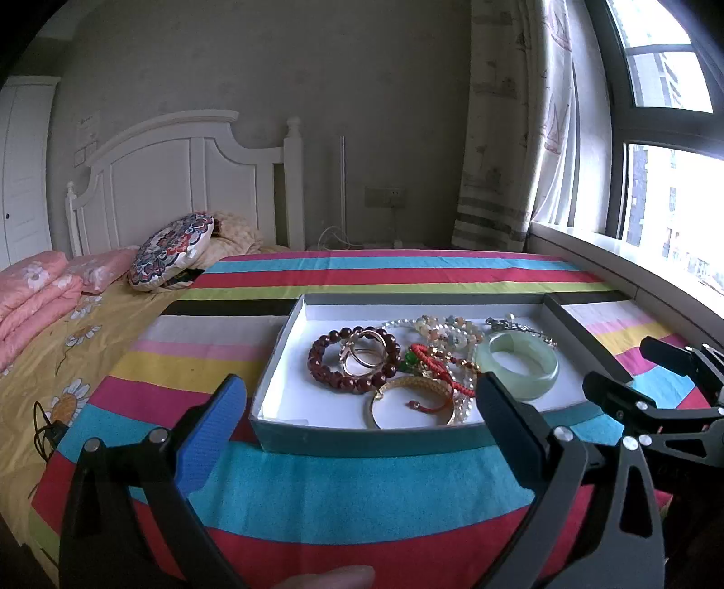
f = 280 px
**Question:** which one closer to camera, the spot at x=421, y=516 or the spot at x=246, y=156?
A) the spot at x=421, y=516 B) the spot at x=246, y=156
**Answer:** A

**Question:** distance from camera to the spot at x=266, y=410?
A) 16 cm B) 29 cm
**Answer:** A

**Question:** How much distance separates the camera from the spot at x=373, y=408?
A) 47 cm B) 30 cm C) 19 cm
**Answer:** C

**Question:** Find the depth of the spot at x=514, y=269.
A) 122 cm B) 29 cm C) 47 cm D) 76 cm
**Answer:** C

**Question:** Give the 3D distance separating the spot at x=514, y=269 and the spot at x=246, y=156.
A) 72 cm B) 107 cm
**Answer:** B

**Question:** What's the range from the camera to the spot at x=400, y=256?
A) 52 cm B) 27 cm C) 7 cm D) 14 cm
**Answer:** A

